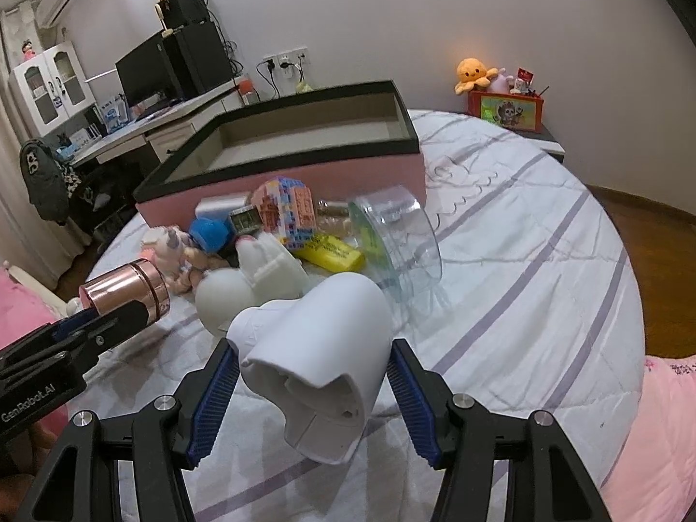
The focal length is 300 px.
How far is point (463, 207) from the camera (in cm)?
20.9
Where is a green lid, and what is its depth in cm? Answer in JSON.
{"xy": [399, 239], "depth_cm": 14.5}
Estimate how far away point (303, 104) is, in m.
0.39
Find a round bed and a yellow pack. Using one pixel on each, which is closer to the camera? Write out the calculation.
Round bed: at (534, 253), depth ≈ 15.9 cm
Yellow pack: at (331, 253), depth ≈ 19.8 cm
Comparison: 15.9 < 19.8
Answer: round bed
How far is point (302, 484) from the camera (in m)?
0.11
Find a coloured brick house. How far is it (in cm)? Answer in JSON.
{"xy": [283, 209], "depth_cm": 18.7}
